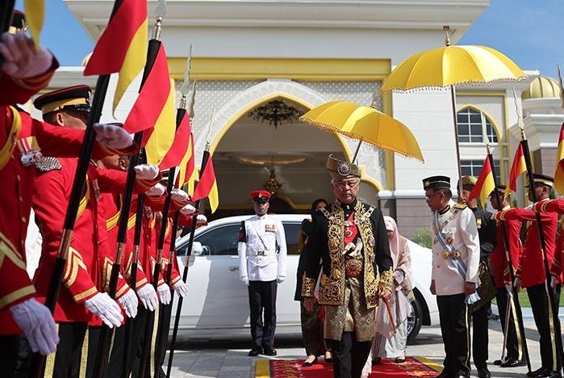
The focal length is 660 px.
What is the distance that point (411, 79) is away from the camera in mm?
5661

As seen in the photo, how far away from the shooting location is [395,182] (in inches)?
553

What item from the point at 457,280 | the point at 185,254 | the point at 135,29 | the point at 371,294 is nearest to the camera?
the point at 135,29

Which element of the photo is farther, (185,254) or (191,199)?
(185,254)

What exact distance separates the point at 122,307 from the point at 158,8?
1638mm

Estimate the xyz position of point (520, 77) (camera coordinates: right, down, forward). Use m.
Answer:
(1.97, -0.92, 5.43)

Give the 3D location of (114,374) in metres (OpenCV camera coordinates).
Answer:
(-1.10, 1.22, 4.45)

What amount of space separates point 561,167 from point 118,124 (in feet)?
15.2

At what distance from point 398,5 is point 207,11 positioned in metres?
4.11

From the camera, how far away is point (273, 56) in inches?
567

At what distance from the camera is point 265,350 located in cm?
763

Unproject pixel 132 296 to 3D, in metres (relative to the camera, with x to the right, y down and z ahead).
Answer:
(-0.79, 0.57, 3.56)

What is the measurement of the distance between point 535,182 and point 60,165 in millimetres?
4953

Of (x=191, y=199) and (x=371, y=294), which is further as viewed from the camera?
(x=191, y=199)

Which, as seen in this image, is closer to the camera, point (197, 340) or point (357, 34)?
point (197, 340)

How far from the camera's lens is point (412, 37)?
1452 centimetres

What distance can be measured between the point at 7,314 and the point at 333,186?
3141 mm

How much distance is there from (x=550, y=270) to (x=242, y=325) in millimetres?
3602

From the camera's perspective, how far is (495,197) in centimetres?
825

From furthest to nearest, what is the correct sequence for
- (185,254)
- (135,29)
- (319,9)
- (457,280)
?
(319,9) > (185,254) > (457,280) > (135,29)

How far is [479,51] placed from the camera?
5609 millimetres

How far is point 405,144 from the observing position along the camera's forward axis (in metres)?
6.65

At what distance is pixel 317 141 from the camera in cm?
1935
